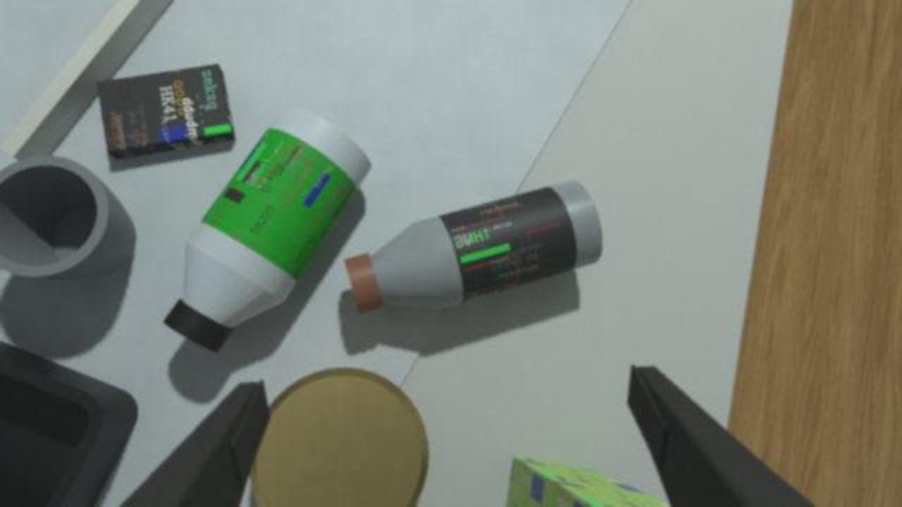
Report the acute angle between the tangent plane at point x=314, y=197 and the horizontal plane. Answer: 39°.
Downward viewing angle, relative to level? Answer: 77°.
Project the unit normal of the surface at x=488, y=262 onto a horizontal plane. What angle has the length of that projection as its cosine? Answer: 65°.
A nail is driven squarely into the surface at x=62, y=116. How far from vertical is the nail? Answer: 90°.
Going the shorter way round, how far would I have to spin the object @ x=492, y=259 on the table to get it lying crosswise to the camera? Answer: 17°.
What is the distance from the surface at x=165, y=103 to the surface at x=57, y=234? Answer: 9.0 centimetres.
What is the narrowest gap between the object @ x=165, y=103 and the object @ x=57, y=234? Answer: 2.1 centimetres.
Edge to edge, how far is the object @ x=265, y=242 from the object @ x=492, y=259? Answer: 1.4 centimetres.
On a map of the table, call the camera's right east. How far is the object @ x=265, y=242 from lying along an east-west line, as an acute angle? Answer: 60°.
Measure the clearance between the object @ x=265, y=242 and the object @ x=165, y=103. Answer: 2.6 centimetres.
